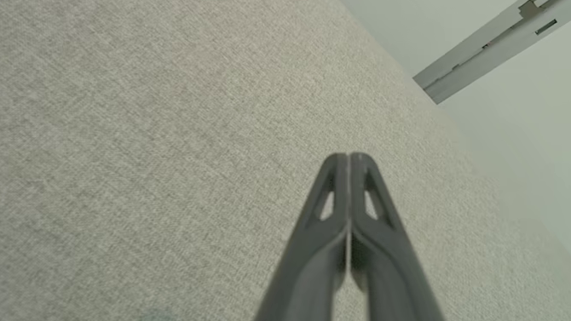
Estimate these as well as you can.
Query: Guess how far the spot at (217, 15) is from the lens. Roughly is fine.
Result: The camera is 26 centimeters from the spot at (217, 15).
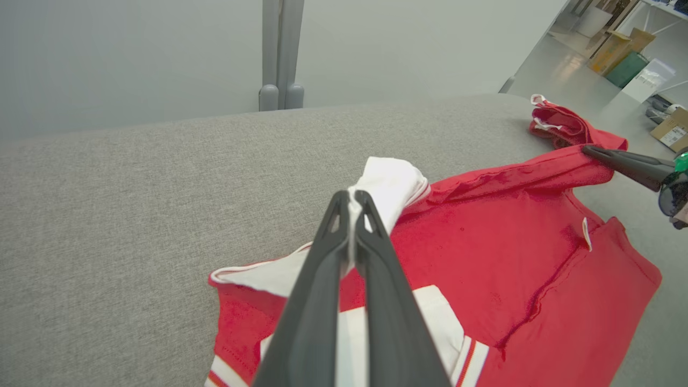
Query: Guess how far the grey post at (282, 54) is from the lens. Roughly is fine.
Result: The camera is 54 centimeters from the grey post at (282, 54).
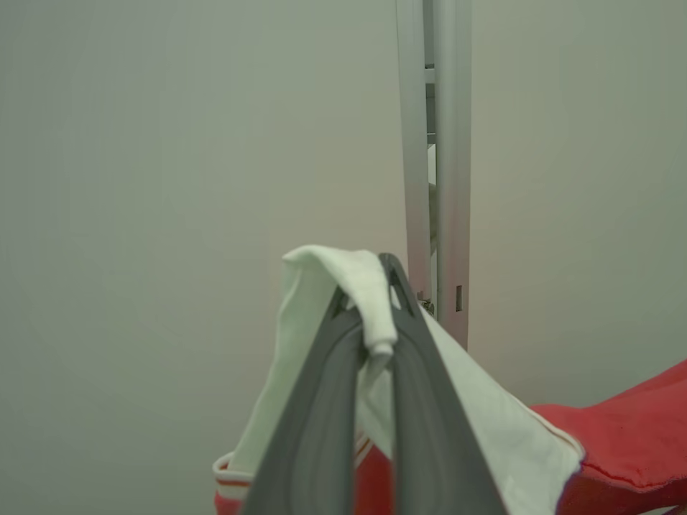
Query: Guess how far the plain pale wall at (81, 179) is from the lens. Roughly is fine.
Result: The camera is 32 centimeters from the plain pale wall at (81, 179).
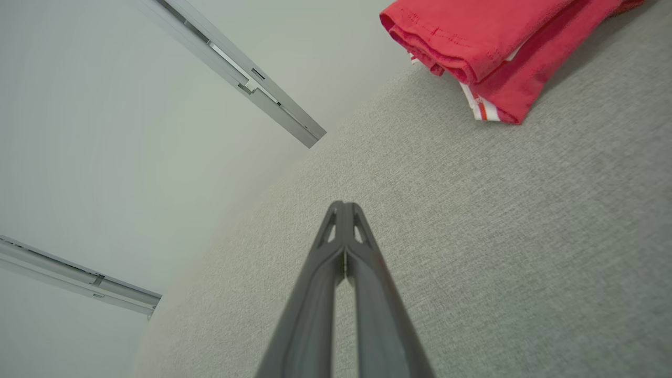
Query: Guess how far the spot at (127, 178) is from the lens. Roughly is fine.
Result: The camera is 67 centimeters from the spot at (127, 178).
